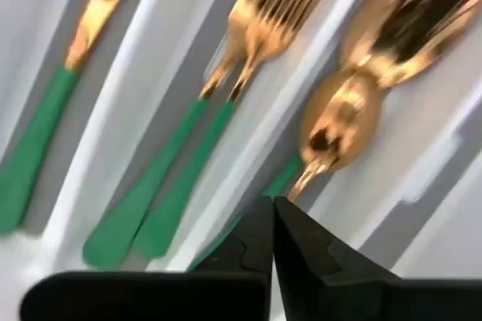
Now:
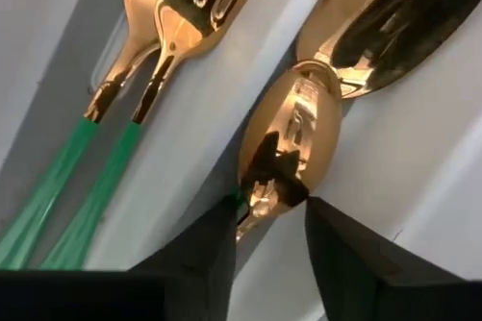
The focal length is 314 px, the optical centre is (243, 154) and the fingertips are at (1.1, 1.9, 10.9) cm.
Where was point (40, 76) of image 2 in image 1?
[173, 75]
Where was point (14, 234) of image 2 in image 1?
[148, 177]
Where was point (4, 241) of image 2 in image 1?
[142, 180]
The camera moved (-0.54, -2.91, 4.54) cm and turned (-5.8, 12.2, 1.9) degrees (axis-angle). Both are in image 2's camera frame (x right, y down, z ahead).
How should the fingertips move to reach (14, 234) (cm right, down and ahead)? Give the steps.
Same point in image 1: (148, 177)
Lens distortion: small
With the camera's turn undone = (148, 177) rotated by (5.8, -12.2, -1.9) degrees = (69, 150)
Shift in y = 150 - 234 = -84 px
Pixels from centre = 150 - 154 = -4 px
Depth = (focal length * move down - pixels from centre * move ahead) / shift = (314 * (-2.91) - (-4) * 4.54) / (-84) = (-913.74 - (-18.16)) / (-84) = -895.58 / (-84) = 10.7 cm
Right of the camera = (x - centre x) * depth / focal length = (14 - 243) * 10.7 / 314 = -7.8 cm
Down from the camera = (y - centre y) * depth / focal length = (234 - 154) * 10.7 / 314 = 2.7 cm
Offset = (right, down, depth) - fingertips = (-7.8, 2.7, 10.7) - (1.1, 1.9, 10.9) = (-8.9, 0.8, -0.2) cm
Between the fingers? no
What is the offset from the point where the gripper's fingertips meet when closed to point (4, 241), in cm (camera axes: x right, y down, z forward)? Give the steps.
Same point in image 1: (142, 180)
Lens distortion: small
With the camera's turn undone = (142, 180) rotated by (5.8, -12.2, -1.9) degrees = (63, 154)
Shift in y = 154 - 241 = -87 px
Pixels from centre = 154 - 154 = 0 px
Depth = (focal length * move down - pixels from centre * move ahead) / shift = (314 * (-2.91) - 0 * 4.54) / (-87) = (-913.74 - 0) / (-87) = -913.74 / (-87) = 10.5 cm
Right of the camera = (x - centre x) * depth / focal length = (4 - 243) * 10.5 / 314 = -8.0 cm
Down from the camera = (y - centre y) * depth / focal length = (241 - 154) * 10.5 / 314 = 2.9 cm
Offset = (right, down, depth) - fingertips = (-8.0, 2.9, 10.5) - (1.1, 1.9, 10.9) = (-9.1, 1.0, -0.4) cm
Between the fingers? no
